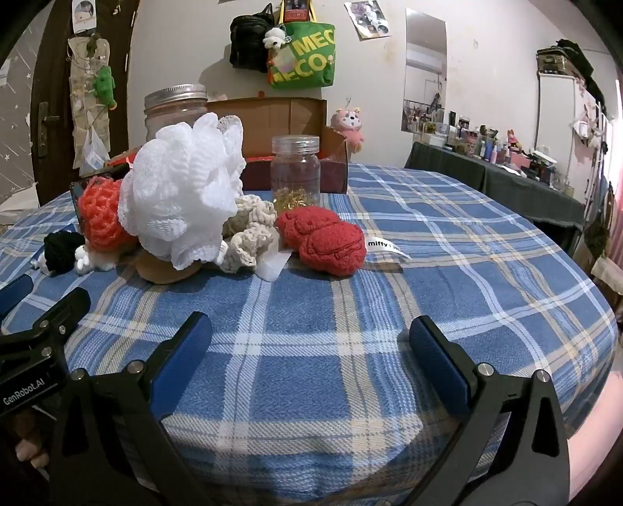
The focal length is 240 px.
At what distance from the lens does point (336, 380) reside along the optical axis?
0.278 feet

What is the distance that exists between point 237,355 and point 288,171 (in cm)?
14.3

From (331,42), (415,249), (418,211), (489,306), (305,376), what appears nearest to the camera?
(305,376)

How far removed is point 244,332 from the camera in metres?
0.105

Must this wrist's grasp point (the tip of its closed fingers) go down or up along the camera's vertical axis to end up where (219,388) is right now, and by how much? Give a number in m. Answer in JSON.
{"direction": "down", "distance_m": 0.018}

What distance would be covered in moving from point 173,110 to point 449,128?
58.66 inches

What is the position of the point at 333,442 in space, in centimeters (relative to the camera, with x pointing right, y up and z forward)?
(0.8, -6.5, 6.1)

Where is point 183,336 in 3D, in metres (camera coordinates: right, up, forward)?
(-0.048, -0.034, 0.079)

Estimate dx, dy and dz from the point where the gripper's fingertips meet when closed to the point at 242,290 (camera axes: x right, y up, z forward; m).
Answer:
(-0.039, 0.012, 0.002)

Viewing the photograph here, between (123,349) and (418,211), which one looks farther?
(418,211)

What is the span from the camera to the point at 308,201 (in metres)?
0.204

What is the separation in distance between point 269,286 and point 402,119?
4.691 ft

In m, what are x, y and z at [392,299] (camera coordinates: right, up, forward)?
(0.046, -0.029, 0.127)

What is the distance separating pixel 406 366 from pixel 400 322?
0.089ft

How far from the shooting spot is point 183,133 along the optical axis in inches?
3.86

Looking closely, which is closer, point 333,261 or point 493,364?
point 493,364

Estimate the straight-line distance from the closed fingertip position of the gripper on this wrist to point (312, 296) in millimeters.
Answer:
11

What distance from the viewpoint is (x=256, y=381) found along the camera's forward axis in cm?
8.3

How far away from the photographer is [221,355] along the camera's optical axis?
92mm

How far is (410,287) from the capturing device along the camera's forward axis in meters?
0.137

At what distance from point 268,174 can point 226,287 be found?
177mm

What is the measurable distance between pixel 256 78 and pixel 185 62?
0.477 m

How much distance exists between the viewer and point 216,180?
0.344ft

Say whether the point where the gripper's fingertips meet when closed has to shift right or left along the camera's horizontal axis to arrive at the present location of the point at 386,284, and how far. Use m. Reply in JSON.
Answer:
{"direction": "right", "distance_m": 0.045}

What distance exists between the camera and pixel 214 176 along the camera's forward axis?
0.339ft

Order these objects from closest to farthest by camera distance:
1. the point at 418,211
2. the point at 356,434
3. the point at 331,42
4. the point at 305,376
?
1. the point at 356,434
2. the point at 305,376
3. the point at 418,211
4. the point at 331,42

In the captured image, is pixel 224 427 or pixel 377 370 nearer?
pixel 224 427
